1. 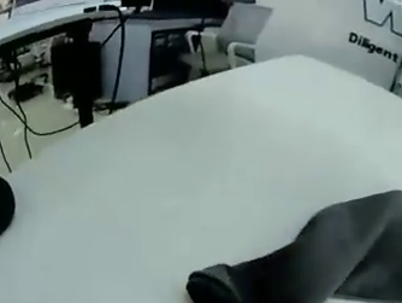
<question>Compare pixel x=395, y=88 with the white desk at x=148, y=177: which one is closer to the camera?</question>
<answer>white desk at x=148, y=177</answer>
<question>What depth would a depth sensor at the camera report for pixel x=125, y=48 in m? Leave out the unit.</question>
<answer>1.91</answer>
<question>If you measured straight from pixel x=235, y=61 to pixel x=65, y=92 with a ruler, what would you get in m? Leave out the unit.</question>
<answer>1.55</answer>
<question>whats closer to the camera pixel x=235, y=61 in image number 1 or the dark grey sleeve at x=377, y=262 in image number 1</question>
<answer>dark grey sleeve at x=377, y=262 in image number 1</answer>
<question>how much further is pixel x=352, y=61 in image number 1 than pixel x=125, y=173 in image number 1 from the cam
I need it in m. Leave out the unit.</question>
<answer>1.92</answer>
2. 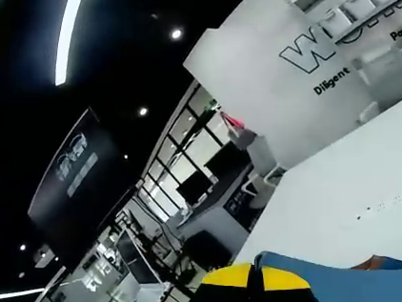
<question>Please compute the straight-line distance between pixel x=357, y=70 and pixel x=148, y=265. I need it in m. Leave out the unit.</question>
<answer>2.09</answer>
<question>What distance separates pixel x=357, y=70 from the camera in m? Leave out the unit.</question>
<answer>1.33</answer>
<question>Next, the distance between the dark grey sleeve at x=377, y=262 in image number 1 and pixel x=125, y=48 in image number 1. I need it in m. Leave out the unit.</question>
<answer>2.14</answer>
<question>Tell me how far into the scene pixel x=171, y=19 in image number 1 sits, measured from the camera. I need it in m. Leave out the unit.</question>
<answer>1.87</answer>
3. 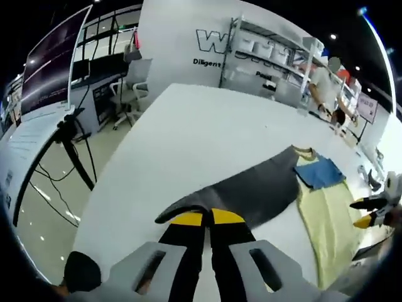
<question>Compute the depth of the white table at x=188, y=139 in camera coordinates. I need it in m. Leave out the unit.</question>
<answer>0.35</answer>
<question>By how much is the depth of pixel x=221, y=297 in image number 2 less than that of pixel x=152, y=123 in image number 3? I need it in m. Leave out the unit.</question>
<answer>0.33</answer>
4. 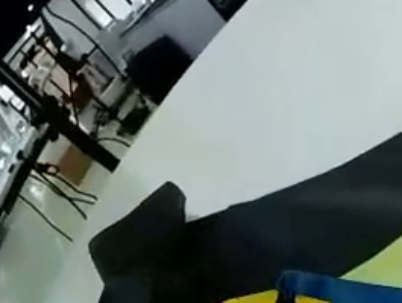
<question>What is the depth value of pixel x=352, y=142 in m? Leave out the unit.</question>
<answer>0.17</answer>
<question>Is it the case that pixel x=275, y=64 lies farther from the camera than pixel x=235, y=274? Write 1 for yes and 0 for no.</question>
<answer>1</answer>
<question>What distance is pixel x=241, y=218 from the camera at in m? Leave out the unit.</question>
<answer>0.20</answer>
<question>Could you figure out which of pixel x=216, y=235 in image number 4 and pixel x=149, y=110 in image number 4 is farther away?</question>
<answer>pixel x=149, y=110 in image number 4</answer>
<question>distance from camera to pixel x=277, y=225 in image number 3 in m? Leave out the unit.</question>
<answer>0.19</answer>
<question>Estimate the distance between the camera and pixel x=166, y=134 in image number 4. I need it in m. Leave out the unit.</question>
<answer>0.39</answer>
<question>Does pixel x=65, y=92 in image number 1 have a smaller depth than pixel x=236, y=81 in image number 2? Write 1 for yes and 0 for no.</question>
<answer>1</answer>
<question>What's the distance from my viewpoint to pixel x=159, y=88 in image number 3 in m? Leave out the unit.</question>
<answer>2.35</answer>
